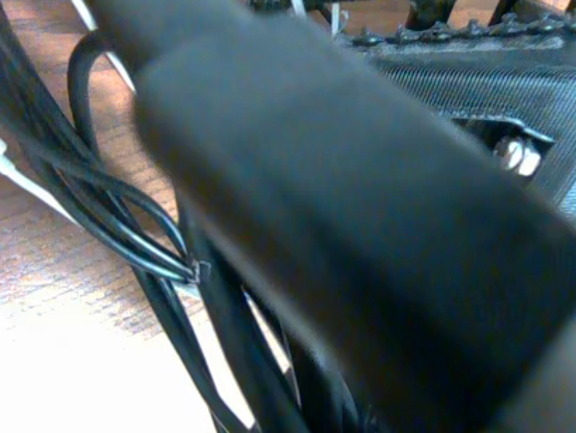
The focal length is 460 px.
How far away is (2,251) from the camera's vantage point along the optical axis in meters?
0.157

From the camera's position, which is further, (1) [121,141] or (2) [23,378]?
(1) [121,141]

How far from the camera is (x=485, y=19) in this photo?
33.6 cm

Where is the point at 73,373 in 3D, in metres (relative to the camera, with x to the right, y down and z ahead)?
(-0.073, 0.054, 0.166)

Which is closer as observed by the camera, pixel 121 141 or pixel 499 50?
pixel 499 50

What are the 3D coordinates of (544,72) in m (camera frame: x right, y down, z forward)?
(0.045, -0.025, 0.075)

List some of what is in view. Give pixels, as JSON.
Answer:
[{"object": "blurred black bar", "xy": [355, 233]}]

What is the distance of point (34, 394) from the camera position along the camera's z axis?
6.27 inches

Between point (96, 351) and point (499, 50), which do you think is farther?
point (96, 351)

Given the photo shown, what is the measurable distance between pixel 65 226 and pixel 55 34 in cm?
6.7

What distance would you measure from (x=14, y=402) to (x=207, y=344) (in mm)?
66

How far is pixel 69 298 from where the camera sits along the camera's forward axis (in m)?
0.166

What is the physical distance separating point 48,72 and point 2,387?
10.4 cm

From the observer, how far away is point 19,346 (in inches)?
6.20

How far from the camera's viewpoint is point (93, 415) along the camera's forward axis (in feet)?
0.553

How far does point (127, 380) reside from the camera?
0.176 m

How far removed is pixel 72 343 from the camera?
0.166 meters
